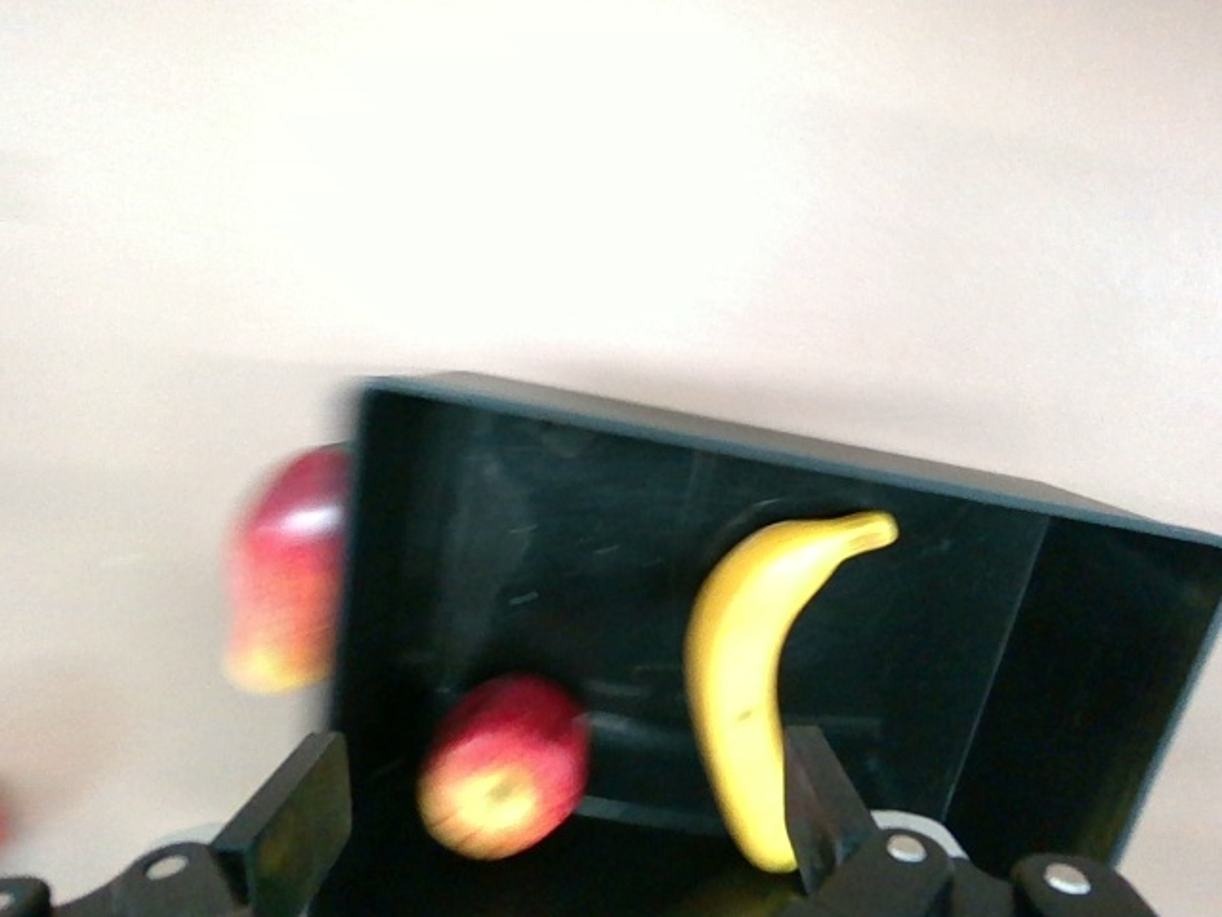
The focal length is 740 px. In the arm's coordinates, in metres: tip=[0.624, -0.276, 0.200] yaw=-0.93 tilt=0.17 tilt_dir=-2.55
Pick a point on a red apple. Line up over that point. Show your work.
Red apple: at (506, 763)
Where the gripper would land: (599, 486)
Gap right in the picture: about -0.041 m
Gap up in the picture: about -0.105 m
Picture right, in the arm's axes = (cos(yaw), sin(yaw)) = (cos(-0.93), sin(-0.93)) = (0.598, -0.802)
Picture up, in the arm's axes = (-sin(yaw), cos(yaw)) = (0.802, 0.598)
Move = gap right * picture right + gap up * picture up = -0.041 * (0.598, -0.802) + (-0.105) * (0.802, 0.598) = (-0.109, -0.030) m
Goal = tip + move = (0.624, -0.276) + (-0.109, -0.030) = (0.515, -0.306) m
Distance to move = sqrt((-0.109)^2 + (-0.030)^2) = 0.113 m
Lined up to begin with (within 0.02 m)? 0.113 >= 0.02, so no
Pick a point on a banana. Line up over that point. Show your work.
Banana: at (749, 602)
Where the gripper would land: (599, 486)
Gap right in the picture: about 0.068 m
Gap up in the picture: about -0.043 m
Picture right, in the arm's axes = (cos(yaw), sin(yaw)) = (cos(-0.93), sin(-0.93)) = (0.598, -0.802)
Picture up, in the arm's axes = (-sin(yaw), cos(yaw)) = (0.802, 0.598)
Move = gap right * picture right + gap up * picture up = 0.068 * (0.598, -0.802) + (-0.043) * (0.802, 0.598) = (0.006, -0.080) m
Goal = tip + move = (0.624, -0.276) + (0.006, -0.080) = (0.630, -0.356) m
Distance to move = sqrt(0.006^2 + (-0.080)^2) = 0.080 m
Lined up to begin with (within 0.02 m)? 0.080 >= 0.02, so no
